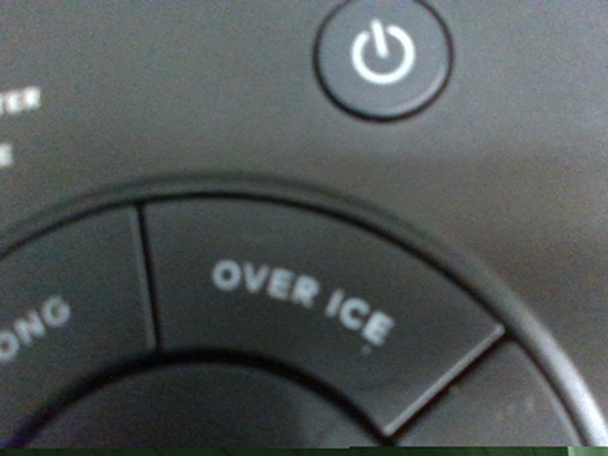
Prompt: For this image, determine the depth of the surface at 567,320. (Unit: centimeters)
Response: 4.9 cm.

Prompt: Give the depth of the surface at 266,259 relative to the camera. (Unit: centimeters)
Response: Roughly 4.9 cm from the viewpoint.

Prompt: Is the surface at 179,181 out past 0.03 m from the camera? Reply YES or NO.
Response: YES

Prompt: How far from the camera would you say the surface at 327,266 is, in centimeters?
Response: It's about 4.9 cm away.

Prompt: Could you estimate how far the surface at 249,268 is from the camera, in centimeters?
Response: Its depth is about 4.9 cm.

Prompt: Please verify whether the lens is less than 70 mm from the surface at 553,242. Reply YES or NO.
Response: YES

